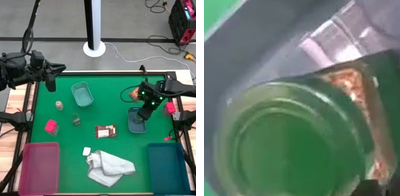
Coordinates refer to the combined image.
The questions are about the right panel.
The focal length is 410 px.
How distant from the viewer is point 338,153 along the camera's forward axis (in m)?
0.114

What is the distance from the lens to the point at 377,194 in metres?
0.092

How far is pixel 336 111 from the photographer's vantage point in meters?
0.118

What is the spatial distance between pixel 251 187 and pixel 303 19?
10.6 centimetres

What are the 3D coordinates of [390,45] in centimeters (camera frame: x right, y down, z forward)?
(4.4, -2.6, 20.5)

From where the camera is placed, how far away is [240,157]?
12.5 centimetres

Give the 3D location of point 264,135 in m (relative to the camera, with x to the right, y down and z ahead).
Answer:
(-0.011, 0.011, 0.122)

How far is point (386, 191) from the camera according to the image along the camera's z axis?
0.094 m

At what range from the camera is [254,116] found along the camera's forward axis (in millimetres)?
122

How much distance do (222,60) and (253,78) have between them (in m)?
0.035

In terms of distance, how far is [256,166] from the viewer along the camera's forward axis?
0.405 feet

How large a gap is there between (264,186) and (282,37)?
104mm

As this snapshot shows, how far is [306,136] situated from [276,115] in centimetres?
1.1

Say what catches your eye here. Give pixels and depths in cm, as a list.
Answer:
- greenish jar (291, 154): 11.9 cm

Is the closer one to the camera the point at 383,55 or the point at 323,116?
the point at 323,116

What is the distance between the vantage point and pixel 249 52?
0.204m
